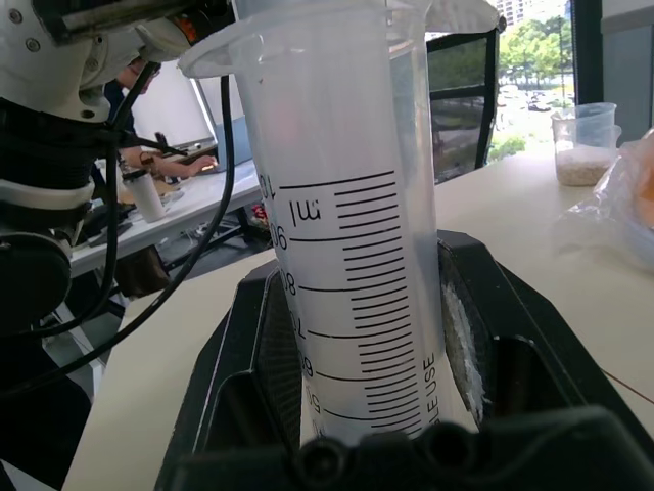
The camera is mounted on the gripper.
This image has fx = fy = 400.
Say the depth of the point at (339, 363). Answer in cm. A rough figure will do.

8 centimeters

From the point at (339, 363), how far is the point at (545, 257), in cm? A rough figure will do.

34 centimeters

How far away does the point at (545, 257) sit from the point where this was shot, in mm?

355 millimeters

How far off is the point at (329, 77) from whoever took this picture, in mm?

64 millimeters

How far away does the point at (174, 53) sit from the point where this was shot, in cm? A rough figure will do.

21 centimeters

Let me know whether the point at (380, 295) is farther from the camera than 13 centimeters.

no

